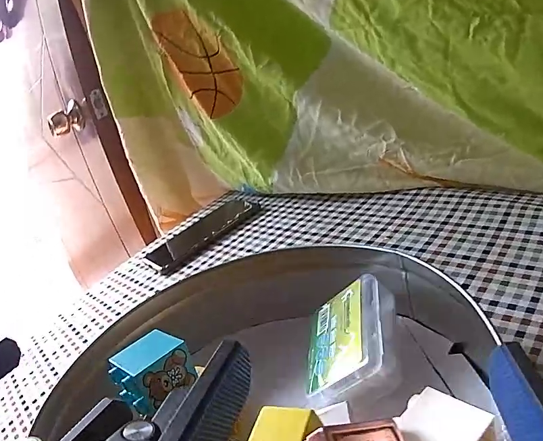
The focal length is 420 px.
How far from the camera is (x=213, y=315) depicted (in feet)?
1.002

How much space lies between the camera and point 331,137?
459mm

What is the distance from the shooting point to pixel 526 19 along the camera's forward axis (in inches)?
10.04

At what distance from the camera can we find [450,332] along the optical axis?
0.216m

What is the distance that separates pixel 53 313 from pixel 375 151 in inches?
17.83

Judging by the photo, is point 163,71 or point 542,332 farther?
point 163,71

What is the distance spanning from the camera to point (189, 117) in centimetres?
58.2

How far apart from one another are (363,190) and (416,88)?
5.68 inches

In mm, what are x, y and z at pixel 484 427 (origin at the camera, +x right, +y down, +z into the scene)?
(84, 87, 140)

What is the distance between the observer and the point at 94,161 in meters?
0.777

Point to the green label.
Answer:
(347, 341)

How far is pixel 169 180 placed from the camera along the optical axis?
69.4 cm

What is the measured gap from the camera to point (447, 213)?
38.0 centimetres

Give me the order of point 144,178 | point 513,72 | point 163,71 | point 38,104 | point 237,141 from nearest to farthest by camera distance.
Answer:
point 513,72, point 237,141, point 163,71, point 144,178, point 38,104

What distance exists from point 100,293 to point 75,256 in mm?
855

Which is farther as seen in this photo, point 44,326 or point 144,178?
point 144,178

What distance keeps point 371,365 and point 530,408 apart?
0.134 m

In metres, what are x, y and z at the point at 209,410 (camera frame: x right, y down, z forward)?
(-0.016, 0.042, 0.087)
